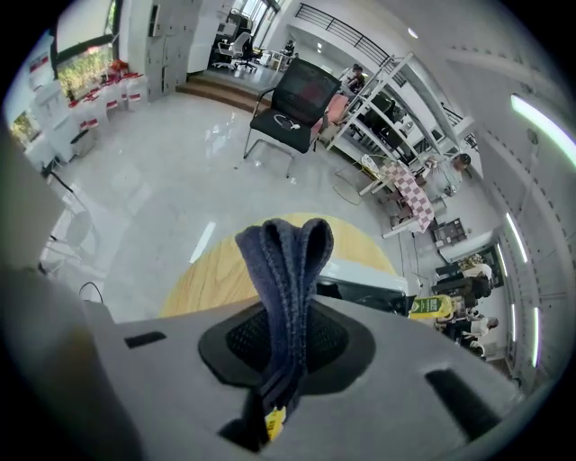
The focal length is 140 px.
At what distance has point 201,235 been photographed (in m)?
0.825

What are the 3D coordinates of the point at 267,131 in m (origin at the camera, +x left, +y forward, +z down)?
(0.151, 0.884, -0.705)

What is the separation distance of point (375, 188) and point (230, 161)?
90.71 inches

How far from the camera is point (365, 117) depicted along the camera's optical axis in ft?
6.818

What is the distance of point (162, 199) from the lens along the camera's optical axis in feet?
2.560

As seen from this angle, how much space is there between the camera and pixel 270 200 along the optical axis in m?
1.177

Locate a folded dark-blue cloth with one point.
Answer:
(288, 260)

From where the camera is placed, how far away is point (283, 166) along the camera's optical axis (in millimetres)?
1436

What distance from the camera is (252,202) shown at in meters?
1.093

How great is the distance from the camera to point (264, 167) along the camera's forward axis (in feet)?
4.272

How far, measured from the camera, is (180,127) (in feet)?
3.485

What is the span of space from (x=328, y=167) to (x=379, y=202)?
1.211 m

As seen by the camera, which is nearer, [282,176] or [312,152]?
[282,176]

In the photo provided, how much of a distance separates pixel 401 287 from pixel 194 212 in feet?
3.690

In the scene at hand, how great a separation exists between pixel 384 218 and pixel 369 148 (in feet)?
6.528

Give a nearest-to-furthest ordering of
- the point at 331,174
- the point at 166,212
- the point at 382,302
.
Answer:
the point at 382,302 → the point at 166,212 → the point at 331,174

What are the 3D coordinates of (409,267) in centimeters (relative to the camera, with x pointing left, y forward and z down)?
(-211.7, 185.9, 72.2)

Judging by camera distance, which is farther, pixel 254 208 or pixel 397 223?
pixel 397 223
